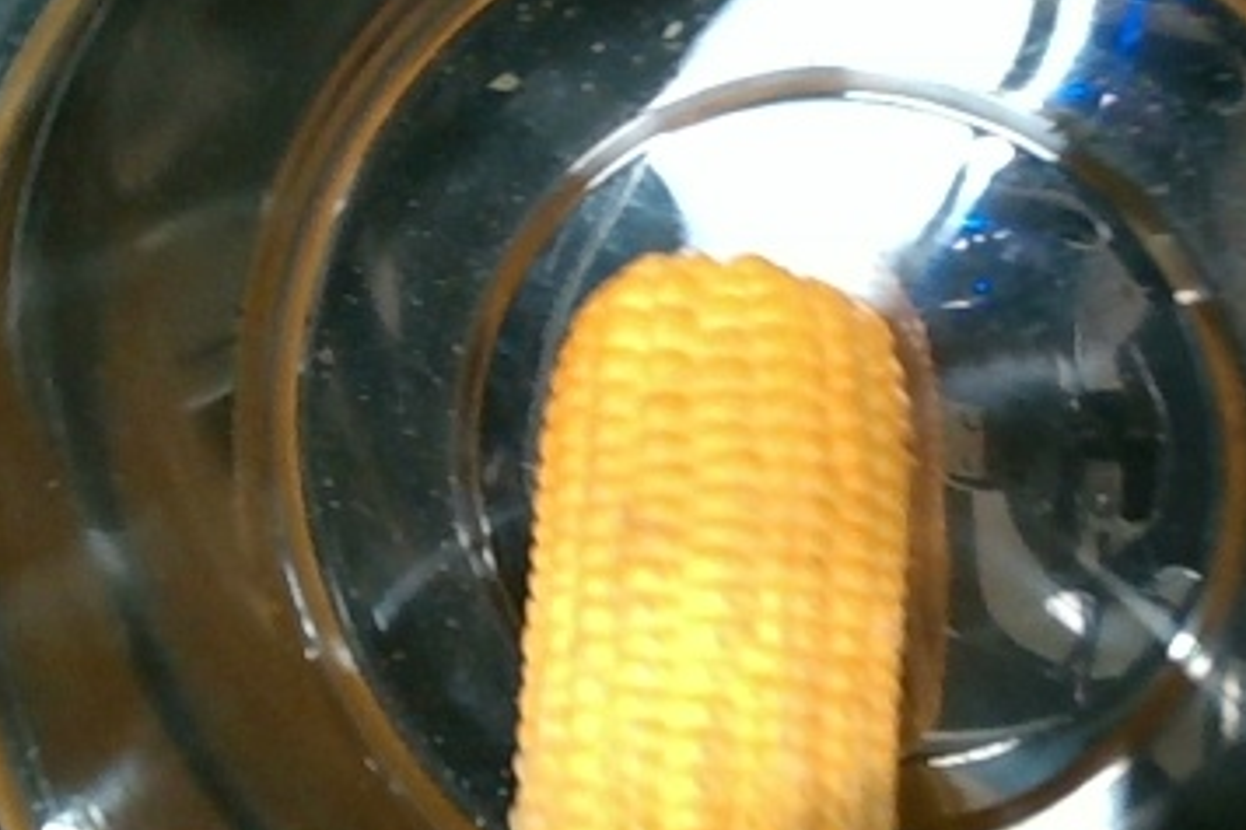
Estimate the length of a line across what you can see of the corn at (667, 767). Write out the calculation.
Physical size ~ 4.8 cm
Edges: (519, 761), (893, 777)
Size in pixels = sqrt((893 - 519)**2 + (777 - 761)**2) = 374 px
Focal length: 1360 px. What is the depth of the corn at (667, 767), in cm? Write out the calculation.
Depth = focal length * physical size / size in pixels = 1360 * 4.8 / 374 = 17.5 cm
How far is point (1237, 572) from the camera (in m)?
0.221
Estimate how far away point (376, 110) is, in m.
0.212
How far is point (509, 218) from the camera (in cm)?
22.9
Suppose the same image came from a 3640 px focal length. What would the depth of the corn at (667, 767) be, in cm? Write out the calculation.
Depth = focal length * physical size / size in pixels = 3640 * 4.8 / 374 = 46.7 cm
